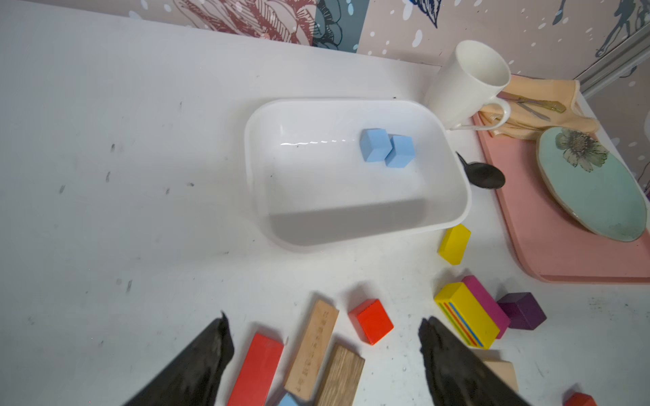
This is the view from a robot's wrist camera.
### open gripper how much for the blue building block at <375, 144>?
1. 0.060 metres
2. 0.041 metres
2.

### Find the distance between the blue building block at <375, 144> and the camera.
1. 0.303 metres
2. 0.180 metres
3. 0.063 metres
4. 0.107 metres
1.

